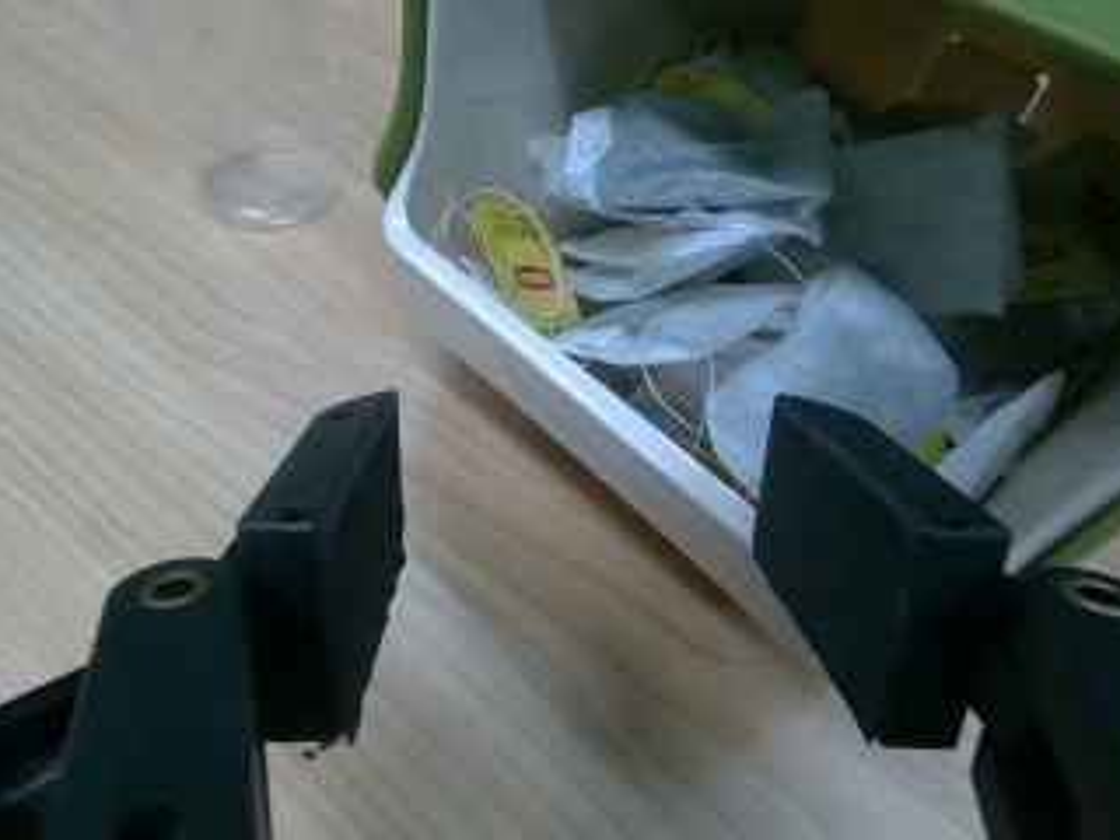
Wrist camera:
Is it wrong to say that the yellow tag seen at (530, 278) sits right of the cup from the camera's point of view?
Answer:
no
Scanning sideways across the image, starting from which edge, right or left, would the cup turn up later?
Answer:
right
